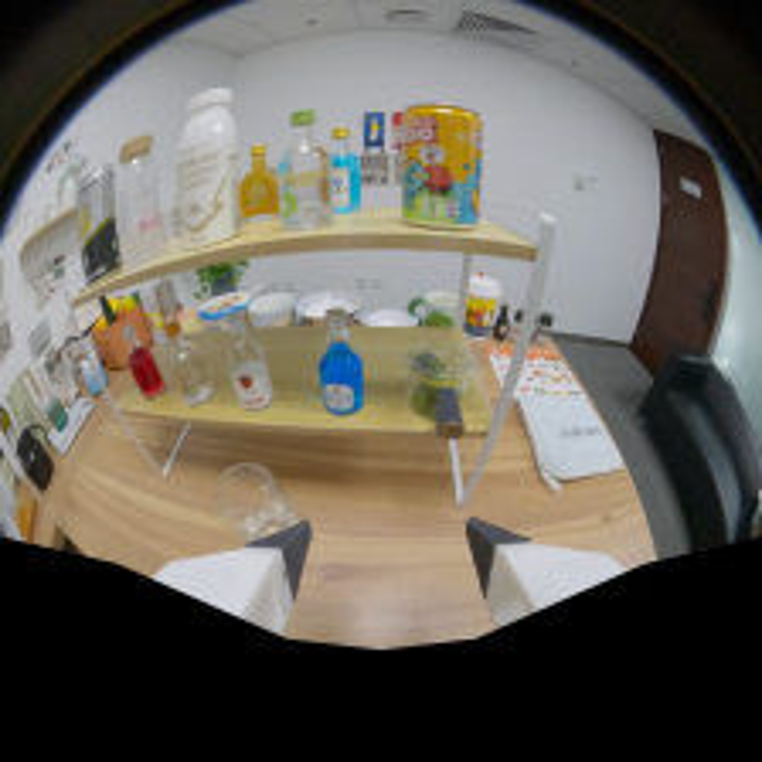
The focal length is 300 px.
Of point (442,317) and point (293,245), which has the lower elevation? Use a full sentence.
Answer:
Of point (442,317) and point (293,245), point (442,317) is lower.
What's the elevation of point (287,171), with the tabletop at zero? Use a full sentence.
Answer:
Relative to the tabletop, the height of point (287,171) is 14.8 inches.
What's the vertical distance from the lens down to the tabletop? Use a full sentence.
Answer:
The lens's height over the tabletop is 14.2 inches.
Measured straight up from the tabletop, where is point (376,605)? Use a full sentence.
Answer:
Relative to the tabletop, the height of point (376,605) is 0.0 inches.
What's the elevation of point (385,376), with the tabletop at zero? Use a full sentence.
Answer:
Relative to the tabletop, the height of point (385,376) is 6.2 inches.
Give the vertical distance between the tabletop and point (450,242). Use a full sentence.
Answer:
Relative to the tabletop, the height of point (450,242) is 12.8 inches.
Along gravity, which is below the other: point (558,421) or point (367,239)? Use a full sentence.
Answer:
Of point (558,421) and point (367,239), point (558,421) is lower.
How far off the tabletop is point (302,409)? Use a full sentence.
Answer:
Measured up from the tabletop, point (302,409) is at 6.3 inches.
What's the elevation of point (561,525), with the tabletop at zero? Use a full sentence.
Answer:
Measured up from the tabletop, point (561,525) is at 0.0 inches.
